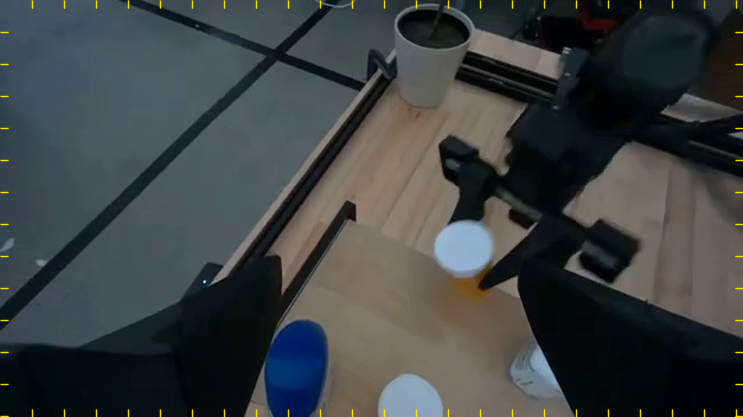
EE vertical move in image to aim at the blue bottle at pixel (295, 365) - Down
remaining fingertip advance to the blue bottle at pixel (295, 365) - 9.7cm
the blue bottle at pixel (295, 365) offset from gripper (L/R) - 6.1cm to the left
